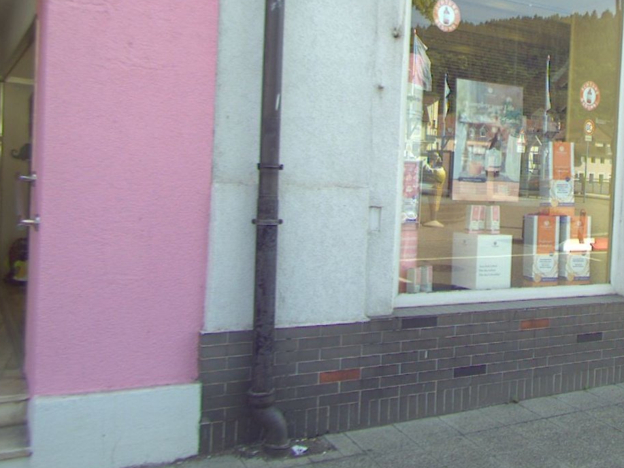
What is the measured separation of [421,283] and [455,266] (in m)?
0.35

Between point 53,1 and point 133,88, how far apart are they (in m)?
0.49

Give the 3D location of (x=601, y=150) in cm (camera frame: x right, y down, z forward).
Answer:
(222, -61, 484)

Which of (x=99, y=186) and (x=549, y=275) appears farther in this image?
(x=549, y=275)

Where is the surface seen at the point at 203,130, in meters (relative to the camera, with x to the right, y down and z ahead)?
(-0.54, -0.51, 3.55)

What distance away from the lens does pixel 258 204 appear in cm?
349

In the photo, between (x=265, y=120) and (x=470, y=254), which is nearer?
(x=265, y=120)

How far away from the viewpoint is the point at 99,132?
3.36 meters

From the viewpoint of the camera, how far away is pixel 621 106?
4719 mm

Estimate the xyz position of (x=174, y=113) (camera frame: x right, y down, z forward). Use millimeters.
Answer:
(-664, -578, 3463)

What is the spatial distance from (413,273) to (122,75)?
2.14 m

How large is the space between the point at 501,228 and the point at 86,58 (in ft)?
10.7

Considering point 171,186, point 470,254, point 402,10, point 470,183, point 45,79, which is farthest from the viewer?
point 470,183

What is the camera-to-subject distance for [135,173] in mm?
3425

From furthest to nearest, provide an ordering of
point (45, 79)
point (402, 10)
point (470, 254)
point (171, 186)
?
1. point (470, 254)
2. point (402, 10)
3. point (171, 186)
4. point (45, 79)

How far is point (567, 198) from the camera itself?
208 inches

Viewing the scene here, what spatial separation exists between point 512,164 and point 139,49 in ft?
10.0

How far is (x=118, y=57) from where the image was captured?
335 cm

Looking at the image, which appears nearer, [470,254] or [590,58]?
[470,254]

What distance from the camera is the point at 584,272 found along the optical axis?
198 inches

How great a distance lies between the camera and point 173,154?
3483 millimetres

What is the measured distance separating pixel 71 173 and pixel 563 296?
10.7 ft

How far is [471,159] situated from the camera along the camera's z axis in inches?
187
